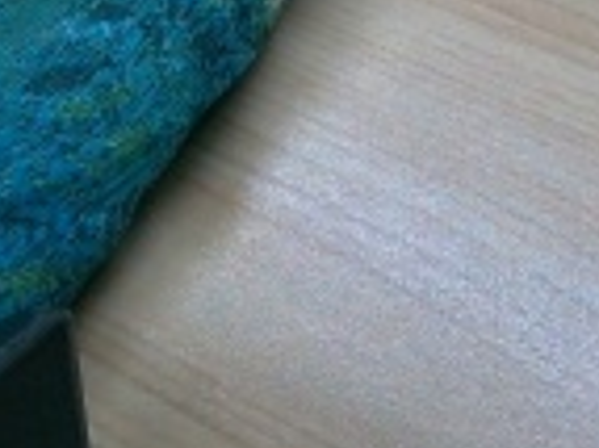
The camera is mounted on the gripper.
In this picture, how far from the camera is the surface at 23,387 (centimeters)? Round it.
7

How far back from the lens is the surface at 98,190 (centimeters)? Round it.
10

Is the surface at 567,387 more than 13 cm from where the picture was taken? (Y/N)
N

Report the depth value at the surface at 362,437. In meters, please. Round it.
0.10

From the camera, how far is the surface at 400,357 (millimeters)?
103

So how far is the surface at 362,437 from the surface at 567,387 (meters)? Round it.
0.02

